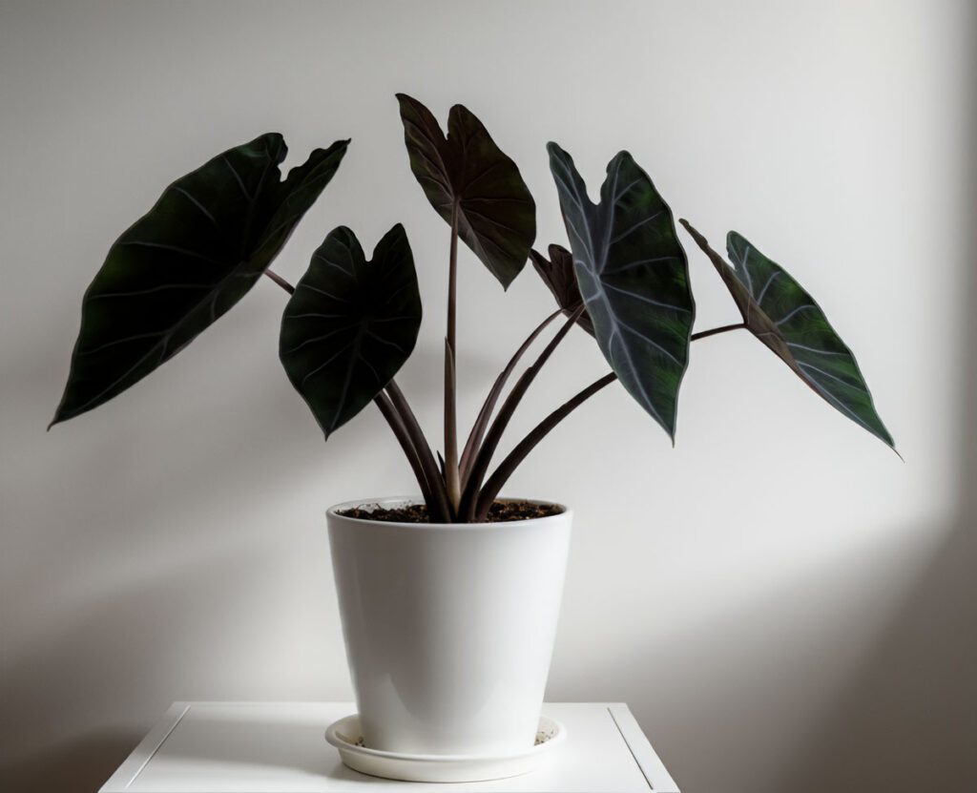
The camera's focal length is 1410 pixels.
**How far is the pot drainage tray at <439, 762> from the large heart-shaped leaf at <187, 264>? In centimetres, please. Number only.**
33.8

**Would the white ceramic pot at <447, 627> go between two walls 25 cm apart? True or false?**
True

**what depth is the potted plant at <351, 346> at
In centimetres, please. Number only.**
79.0

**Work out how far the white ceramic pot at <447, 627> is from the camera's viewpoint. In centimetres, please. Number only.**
85.9

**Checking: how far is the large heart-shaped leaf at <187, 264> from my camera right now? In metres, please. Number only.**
0.793

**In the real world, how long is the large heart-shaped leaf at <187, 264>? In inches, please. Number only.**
8.8

